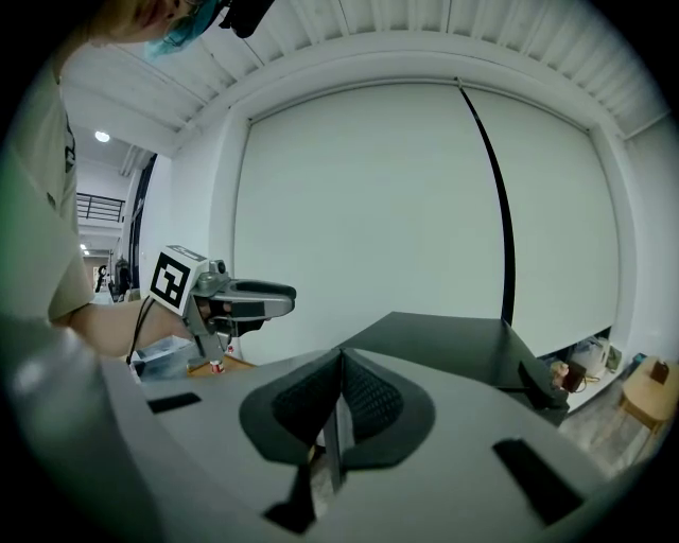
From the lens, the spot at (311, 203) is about 896 mm away.
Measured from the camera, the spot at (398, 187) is 782 mm away.
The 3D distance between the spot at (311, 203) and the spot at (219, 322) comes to 850 mm.
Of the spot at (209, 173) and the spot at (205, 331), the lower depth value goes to the spot at (205, 331).
